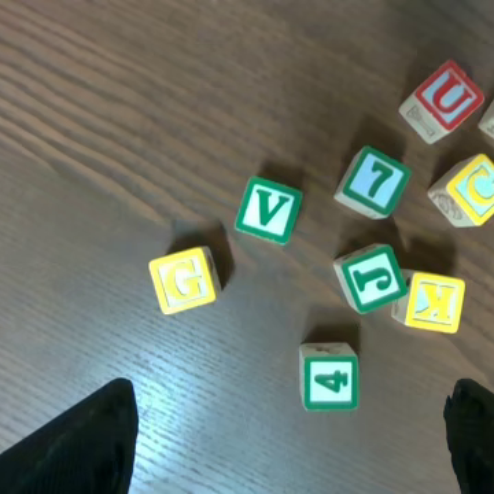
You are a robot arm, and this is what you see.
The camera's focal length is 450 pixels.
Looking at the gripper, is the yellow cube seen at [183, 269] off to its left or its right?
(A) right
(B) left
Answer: B
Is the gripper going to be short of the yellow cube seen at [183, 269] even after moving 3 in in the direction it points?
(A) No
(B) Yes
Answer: B
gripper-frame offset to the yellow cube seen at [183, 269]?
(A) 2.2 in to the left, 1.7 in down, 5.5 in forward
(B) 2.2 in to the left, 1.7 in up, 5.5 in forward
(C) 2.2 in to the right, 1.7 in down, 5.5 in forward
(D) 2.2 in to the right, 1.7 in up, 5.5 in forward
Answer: A
